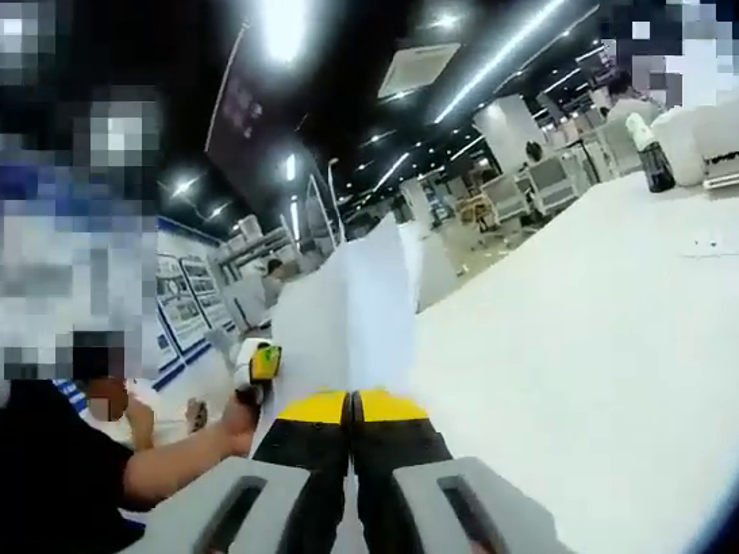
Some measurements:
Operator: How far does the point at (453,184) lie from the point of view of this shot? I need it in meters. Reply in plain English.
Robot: Around 4.69 metres.
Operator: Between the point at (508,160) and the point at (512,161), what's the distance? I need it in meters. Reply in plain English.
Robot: That's roughly 0.09 metres.
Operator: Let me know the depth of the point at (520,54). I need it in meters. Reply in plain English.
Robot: Its depth is about 3.10 metres.
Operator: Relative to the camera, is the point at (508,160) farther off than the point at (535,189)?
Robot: yes
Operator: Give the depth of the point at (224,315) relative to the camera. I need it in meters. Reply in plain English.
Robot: Somewhere near 3.83 metres.
